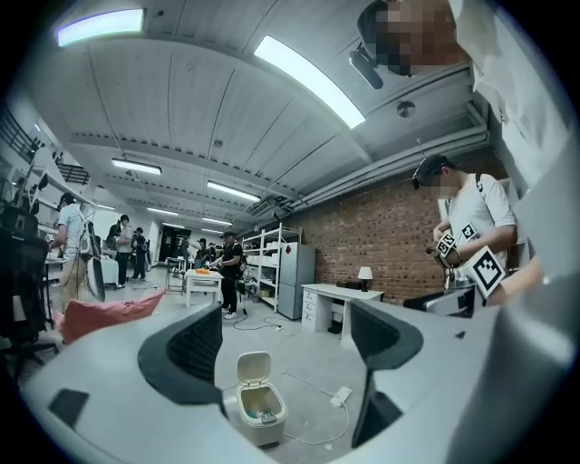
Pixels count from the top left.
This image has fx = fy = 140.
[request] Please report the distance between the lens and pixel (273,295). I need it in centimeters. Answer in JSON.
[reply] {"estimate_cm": 353}
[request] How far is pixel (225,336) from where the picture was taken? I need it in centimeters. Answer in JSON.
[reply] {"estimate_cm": 160}
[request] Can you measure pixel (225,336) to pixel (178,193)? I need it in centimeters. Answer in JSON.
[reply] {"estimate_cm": 430}
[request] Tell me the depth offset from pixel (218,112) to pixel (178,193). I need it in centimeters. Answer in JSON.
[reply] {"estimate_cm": 220}
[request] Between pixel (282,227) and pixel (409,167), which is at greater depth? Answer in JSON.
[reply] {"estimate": "pixel (282,227)"}
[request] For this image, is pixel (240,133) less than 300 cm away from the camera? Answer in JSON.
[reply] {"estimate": true}
